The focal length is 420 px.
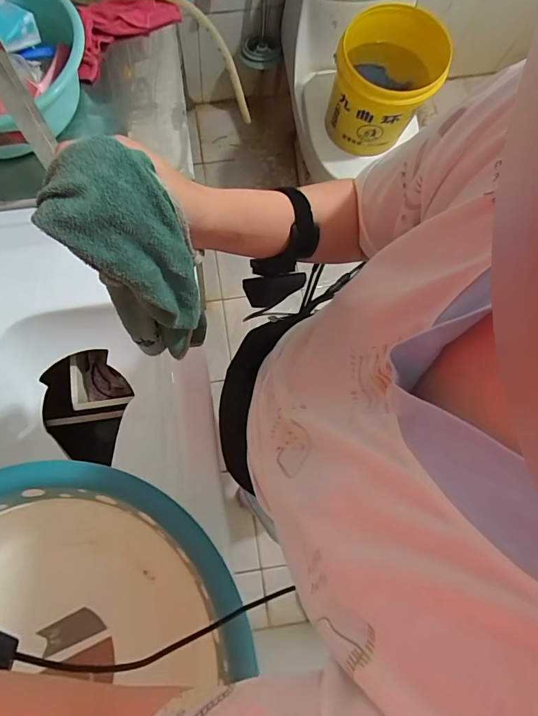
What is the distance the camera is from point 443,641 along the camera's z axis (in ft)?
0.616

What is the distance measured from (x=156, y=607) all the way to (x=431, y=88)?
117.8cm

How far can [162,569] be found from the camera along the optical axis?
66.5 cm

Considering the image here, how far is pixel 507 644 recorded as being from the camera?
6.85 inches

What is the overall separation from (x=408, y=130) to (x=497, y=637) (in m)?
1.257

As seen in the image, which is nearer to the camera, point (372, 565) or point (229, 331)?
point (372, 565)

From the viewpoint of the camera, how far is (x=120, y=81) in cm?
121.5

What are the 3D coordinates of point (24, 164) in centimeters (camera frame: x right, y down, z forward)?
(-44.6, -35.2, 70.0)

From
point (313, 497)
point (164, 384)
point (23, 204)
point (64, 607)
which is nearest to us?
point (313, 497)

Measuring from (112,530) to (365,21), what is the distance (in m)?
1.227

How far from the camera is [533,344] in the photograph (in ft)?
0.733

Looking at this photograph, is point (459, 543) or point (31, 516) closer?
point (459, 543)

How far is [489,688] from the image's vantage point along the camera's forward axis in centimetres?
16.9

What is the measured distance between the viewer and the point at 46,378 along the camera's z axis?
0.781 metres

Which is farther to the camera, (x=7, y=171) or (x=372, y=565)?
(x=7, y=171)

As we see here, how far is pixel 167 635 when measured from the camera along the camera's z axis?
63.2 centimetres

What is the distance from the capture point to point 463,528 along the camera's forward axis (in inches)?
8.26

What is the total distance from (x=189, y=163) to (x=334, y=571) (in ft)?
2.293

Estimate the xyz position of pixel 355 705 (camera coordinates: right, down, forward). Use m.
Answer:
(0.037, 0.155, 0.210)

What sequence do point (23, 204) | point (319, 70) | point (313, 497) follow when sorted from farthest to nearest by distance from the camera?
point (319, 70) > point (23, 204) > point (313, 497)

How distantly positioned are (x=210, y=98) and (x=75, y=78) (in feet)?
4.123

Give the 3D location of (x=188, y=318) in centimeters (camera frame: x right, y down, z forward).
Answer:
(-7.5, -3.7, 37.9)

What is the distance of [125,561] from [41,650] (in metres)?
0.149
